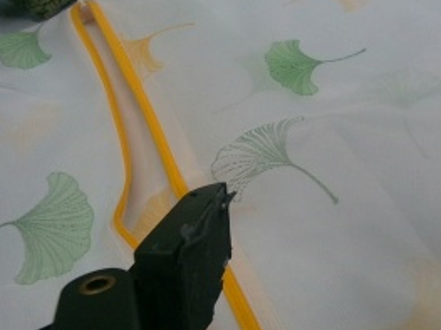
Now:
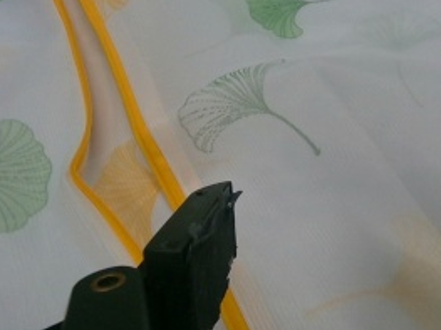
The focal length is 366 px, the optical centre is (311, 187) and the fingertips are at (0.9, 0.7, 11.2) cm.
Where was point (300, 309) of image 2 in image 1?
out of view
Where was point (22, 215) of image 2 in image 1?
[69, 259]
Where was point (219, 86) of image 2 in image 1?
[246, 142]
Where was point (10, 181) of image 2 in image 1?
[58, 229]
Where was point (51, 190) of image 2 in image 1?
[93, 235]
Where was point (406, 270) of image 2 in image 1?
[420, 310]
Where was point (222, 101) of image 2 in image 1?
[249, 155]
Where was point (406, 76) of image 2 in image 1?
[413, 130]
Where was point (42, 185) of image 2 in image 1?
[86, 231]
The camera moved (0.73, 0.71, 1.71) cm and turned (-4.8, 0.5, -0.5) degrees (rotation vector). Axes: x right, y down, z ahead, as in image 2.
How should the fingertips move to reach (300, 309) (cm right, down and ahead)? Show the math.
Match in image 1: out of view, so can't triangulate
Estimated depth ≈ 12.9 cm
Right of the camera = (x - centre x) × depth / focal length = (300 - 311) × 12.9 / 366 = -0.4 cm
Down from the camera = (y - centre y) × depth / focal length = (309 - 187) × 12.9 / 366 = 4.3 cm
Offset = (right, down, depth) - fingertips = (-0.4, 4.3, 12.9) - (0.9, 0.7, 11.2) = (-1.3, 3.6, 1.7) cm
Between the fingers? no
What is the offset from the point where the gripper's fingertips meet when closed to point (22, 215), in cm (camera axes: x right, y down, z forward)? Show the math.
Match in image 1: (69, 259)
Lens distortion: small
With the camera's turn undone = (69, 259) rotated by (4.8, -0.5, 0.5) degrees = (67, 226)
Parallax in x = 67 - 22 = 45 px
Pixels from centre = 67 - 311 = -244 px
Depth = (focal length × move right - pixels from centre × move ahead) / parallax = (366 × 0.73 - (-244) × 1.71) / 45 = (267.18 - (-417.24)) / 45 = 684.42 / 45 = 15.2 cm
Right of the camera = (x - centre x) × depth / focal length = (22 - 311) × 15.2 / 366 = -12.0 cm
Down from the camera = (y - centre y) × depth / focal length = (215 - 187) × 15.2 / 366 = 1.2 cm
Offset = (right, down, depth) - fingertips = (-12.0, 1.2, 15.2) - (0.9, 0.7, 11.2) = (-12.9, 0.5, 4.0) cm
Between the fingers? no
